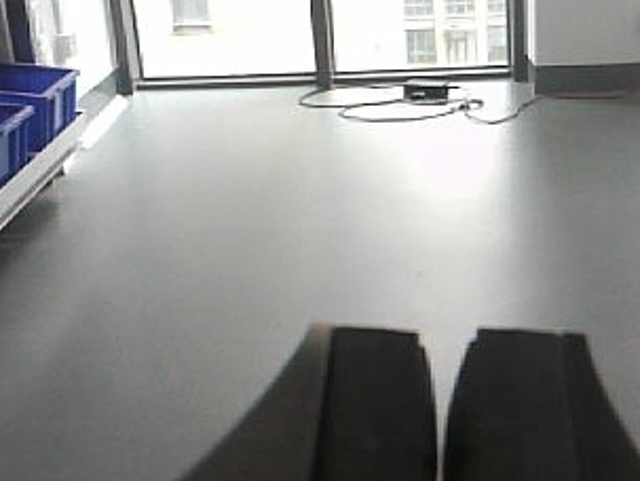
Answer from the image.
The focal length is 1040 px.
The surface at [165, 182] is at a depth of 10.2 ft.
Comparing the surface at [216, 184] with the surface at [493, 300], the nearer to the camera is the surface at [493, 300].
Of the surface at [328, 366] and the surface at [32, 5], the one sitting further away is the surface at [32, 5].
